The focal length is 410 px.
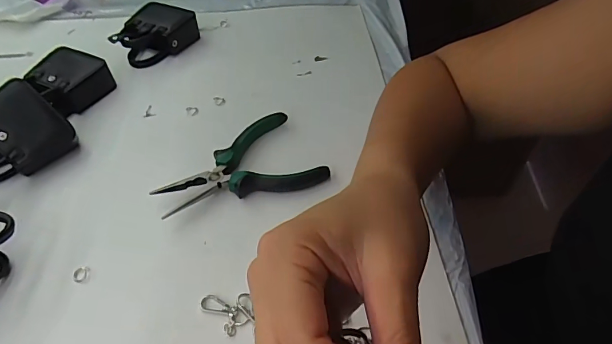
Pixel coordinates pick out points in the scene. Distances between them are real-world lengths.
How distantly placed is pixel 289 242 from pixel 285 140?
0.941 ft

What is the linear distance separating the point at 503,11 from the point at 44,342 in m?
0.725

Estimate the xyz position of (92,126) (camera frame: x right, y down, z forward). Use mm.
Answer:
(-230, -49, 450)

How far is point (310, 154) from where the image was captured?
1.473 feet

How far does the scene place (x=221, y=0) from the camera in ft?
2.025

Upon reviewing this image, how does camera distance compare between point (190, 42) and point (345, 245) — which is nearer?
point (345, 245)

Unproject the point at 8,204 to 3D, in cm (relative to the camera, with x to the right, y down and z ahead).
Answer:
(-27.4, 3.0, 38.5)

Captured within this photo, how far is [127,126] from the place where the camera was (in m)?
0.450

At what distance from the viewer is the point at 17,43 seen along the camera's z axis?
548 mm

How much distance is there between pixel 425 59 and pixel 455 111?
0.069m

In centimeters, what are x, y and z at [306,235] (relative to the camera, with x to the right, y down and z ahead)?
(0.0, 2.5, 16.4)

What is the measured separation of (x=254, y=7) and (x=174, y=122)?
252 mm

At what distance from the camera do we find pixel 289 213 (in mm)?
382

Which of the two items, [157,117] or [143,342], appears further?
[157,117]

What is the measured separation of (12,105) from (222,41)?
0.871 ft

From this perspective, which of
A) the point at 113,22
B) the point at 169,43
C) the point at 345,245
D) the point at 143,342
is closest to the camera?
the point at 345,245

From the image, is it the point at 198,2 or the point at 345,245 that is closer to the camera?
the point at 345,245

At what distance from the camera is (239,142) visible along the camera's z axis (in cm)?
41.1

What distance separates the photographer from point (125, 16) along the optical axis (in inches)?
24.00

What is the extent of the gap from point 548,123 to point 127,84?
437 millimetres

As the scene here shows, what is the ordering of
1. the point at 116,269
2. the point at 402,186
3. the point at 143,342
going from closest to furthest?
1. the point at 402,186
2. the point at 143,342
3. the point at 116,269

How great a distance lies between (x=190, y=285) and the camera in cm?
32.9

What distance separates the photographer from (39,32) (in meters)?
0.566
